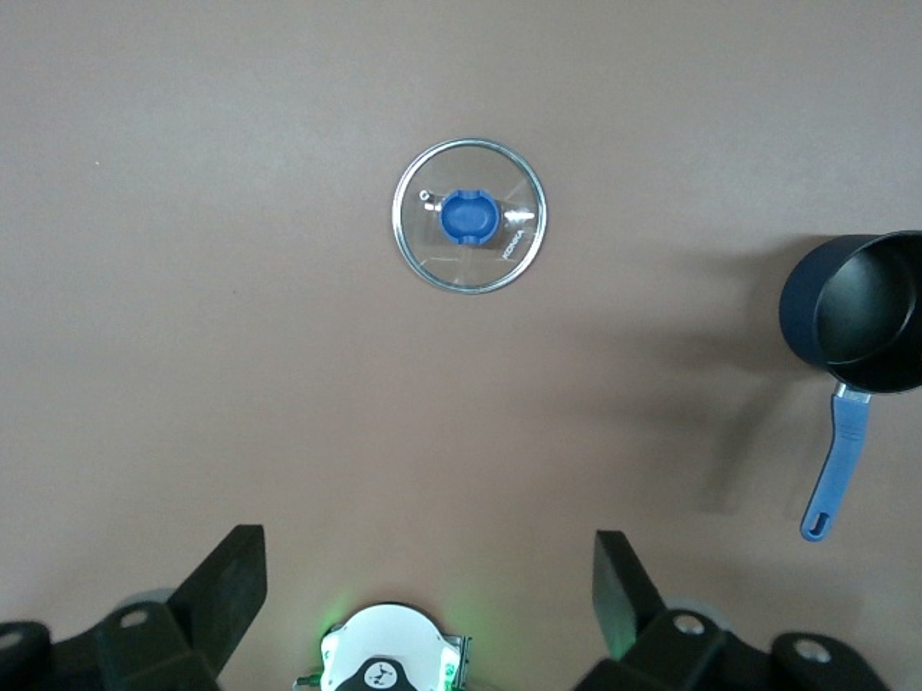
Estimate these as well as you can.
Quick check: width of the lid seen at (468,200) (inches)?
6.7 inches

